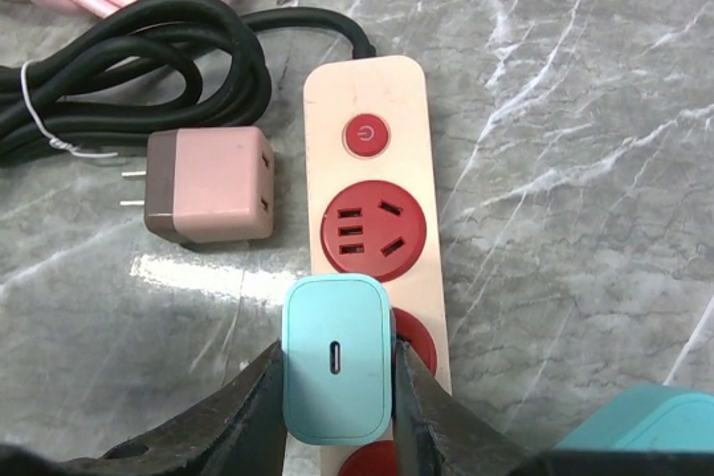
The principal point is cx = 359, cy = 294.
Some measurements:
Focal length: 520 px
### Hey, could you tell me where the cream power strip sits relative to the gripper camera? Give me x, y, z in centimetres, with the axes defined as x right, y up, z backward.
(0.5, 2.4, -17.8)

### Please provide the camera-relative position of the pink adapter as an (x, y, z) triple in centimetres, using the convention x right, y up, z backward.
(-5.5, 4.1, -19.4)

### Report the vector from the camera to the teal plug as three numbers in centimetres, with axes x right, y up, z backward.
(-0.5, -1.6, -13.1)

